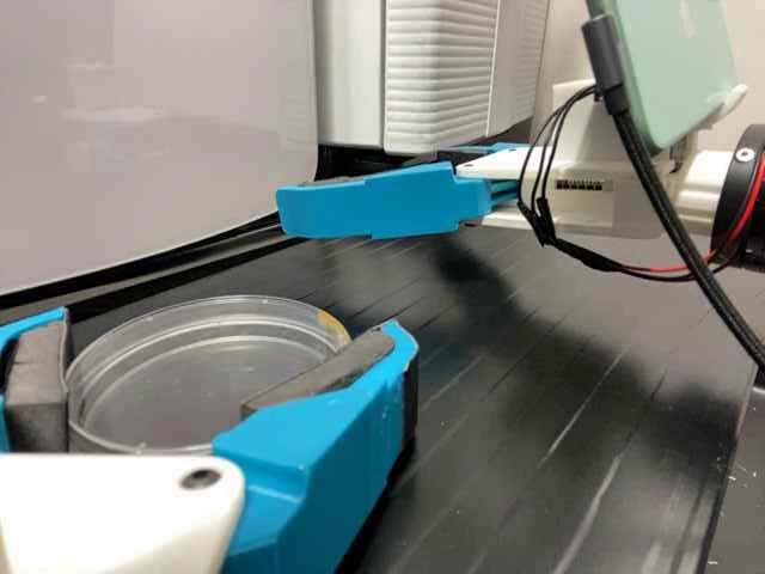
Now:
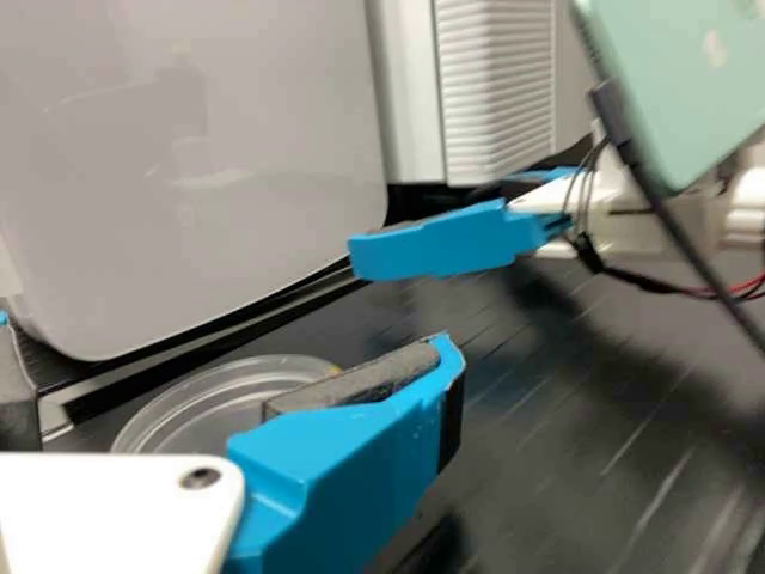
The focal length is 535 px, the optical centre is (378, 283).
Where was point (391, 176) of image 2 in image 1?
[323, 137]
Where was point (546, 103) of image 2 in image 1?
[485, 91]
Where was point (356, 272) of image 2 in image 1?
[283, 227]
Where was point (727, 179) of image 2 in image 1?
[679, 159]
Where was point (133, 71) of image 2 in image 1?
out of view
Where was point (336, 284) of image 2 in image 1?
[252, 244]
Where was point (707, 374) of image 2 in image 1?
[640, 361]
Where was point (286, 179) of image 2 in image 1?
[204, 118]
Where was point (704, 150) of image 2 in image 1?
[678, 116]
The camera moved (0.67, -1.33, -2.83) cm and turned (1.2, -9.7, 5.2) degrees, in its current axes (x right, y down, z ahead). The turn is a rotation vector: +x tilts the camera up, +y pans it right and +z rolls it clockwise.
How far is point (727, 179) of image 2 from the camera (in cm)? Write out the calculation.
Match in image 1: (679, 159)
Lens distortion: small
Without the rotation = (679, 159) rotated by (-1.2, 9.7, -5.2) degrees = (796, 123)
Disparity in x = 796 - 727 = 69 px
Pixels from centre = 796 - 378 = 418 px
Depth = (focal length · move right - pixels from centre · move ahead) / disparity = (535 · 0.67 - 418 · (-2.83)) / 69 = (358.45 - (-1182.94)) / 69 = 1541.39 / 69 = 22.3 cm
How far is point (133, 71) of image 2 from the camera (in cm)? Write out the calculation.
Match in image 1: out of view, so can't triangulate
Depth ≈ 27.0 cm
